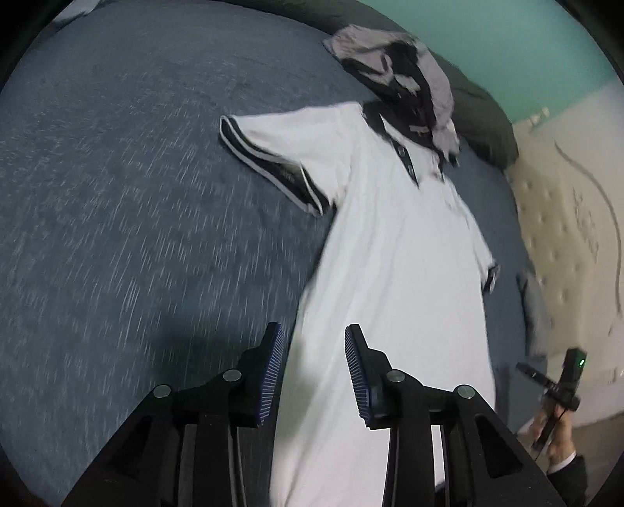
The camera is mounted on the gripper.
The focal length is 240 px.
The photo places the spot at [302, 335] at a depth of 198 mm.
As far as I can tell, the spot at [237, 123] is 215 mm from the camera.
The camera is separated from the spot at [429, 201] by 397 mm.
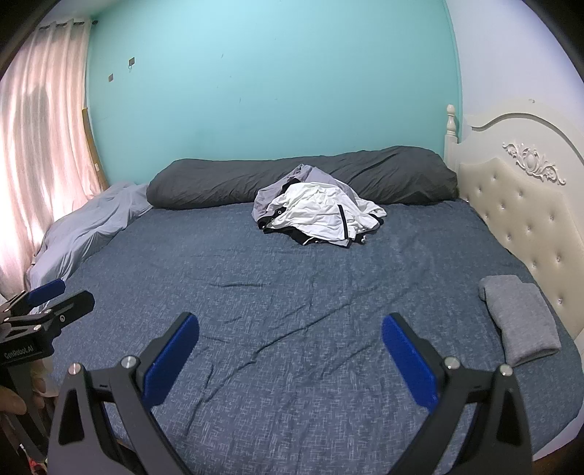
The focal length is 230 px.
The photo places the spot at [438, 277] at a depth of 610 mm.
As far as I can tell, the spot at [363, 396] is 364 mm from the camera.
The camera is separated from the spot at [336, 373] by 423 mm.
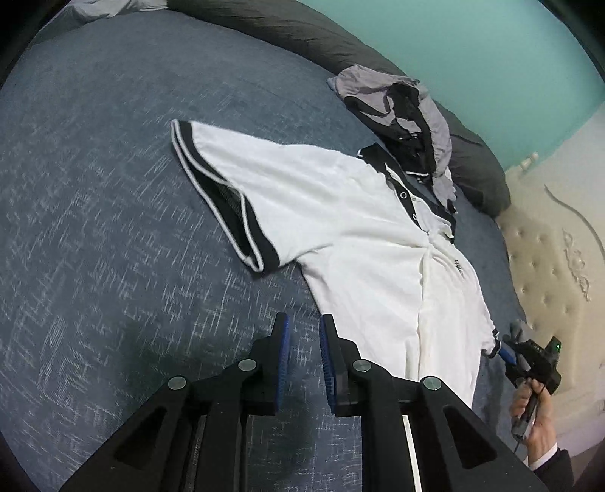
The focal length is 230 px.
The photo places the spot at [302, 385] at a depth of 157 mm.
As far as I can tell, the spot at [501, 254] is 858 mm from the camera.
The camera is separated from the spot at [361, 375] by 71 mm.
